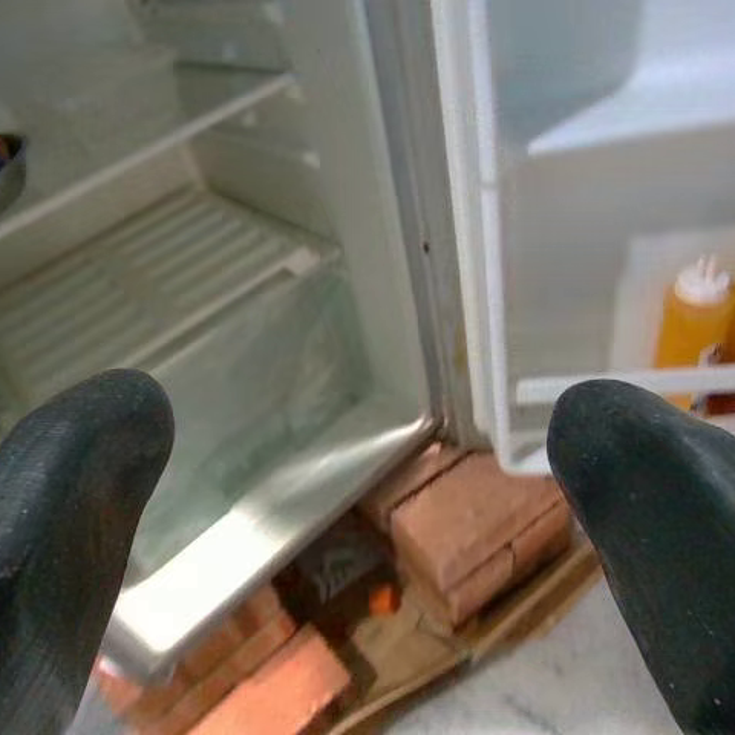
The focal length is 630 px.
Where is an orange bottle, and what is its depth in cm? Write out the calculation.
Location: (699, 302)
Endpoints: (687, 366), (708, 258)
Size in the image = √((708 − 687)² + (366 − 258)²) = 110 px
Physical size ≈ 9.4 cm
Depth = focal length × physical size / size in the image = 630 × 9.4 / 110 = 53.8 cm
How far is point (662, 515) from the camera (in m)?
0.072
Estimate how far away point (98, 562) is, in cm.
7.6
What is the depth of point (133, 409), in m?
0.087
